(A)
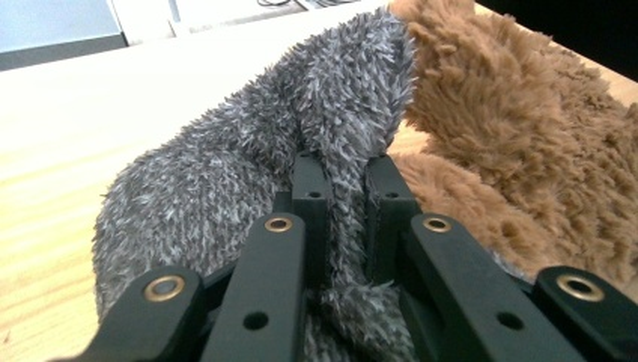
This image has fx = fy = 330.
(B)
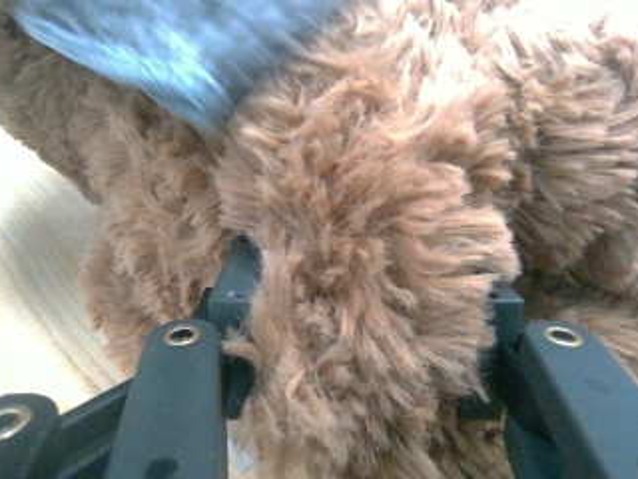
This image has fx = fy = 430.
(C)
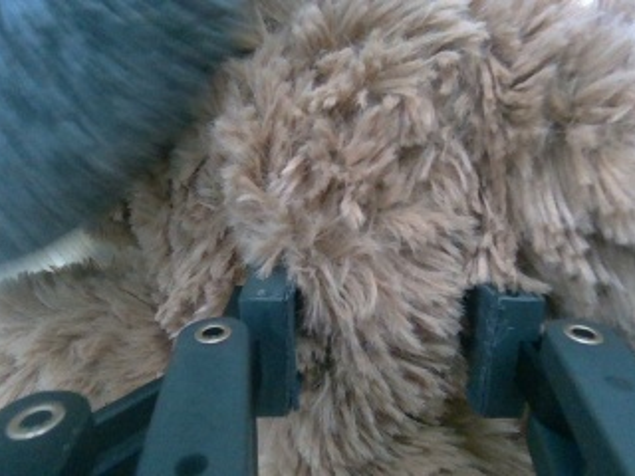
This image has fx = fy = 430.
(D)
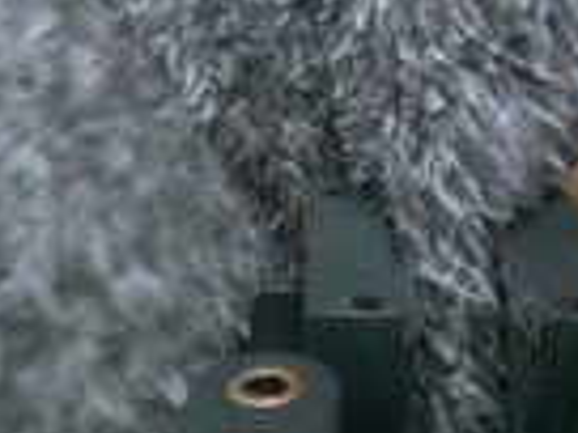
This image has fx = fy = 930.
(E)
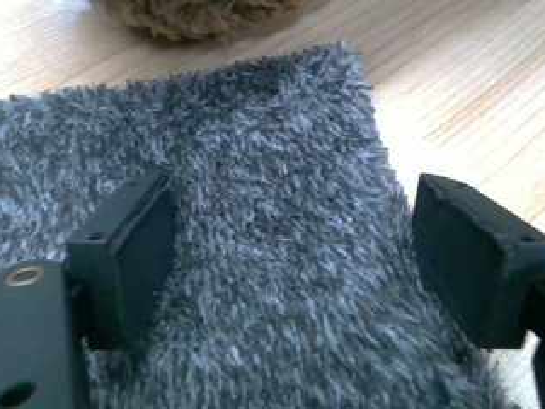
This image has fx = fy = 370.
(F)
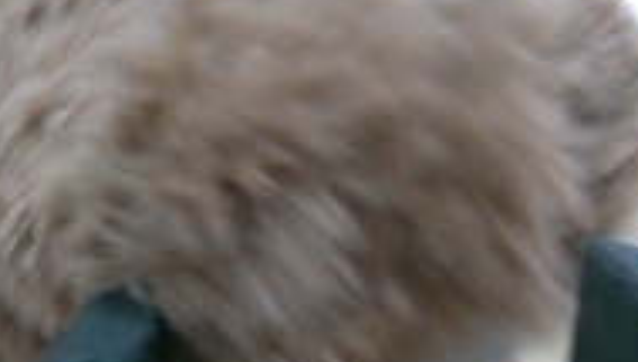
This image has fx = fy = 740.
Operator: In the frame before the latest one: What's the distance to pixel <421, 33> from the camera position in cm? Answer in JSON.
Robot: {"value_cm": 14}
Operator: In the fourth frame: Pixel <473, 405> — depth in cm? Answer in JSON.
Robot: {"value_cm": 9}
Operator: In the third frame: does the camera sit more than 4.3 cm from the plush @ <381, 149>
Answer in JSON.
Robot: {"value": true}
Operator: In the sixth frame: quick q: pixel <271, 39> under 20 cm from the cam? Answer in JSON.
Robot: {"value": true}
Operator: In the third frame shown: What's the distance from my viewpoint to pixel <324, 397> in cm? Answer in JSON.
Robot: {"value_cm": 9}
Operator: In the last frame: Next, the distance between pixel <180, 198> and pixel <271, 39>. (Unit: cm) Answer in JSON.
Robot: {"value_cm": 2}
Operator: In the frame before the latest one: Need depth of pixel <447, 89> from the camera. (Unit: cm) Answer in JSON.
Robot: {"value_cm": 13}
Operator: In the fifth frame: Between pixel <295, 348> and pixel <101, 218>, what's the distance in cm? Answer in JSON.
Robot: {"value_cm": 5}
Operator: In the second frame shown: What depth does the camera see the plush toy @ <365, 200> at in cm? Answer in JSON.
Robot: {"value_cm": 7}
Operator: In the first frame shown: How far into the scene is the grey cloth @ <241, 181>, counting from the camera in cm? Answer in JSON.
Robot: {"value_cm": 10}
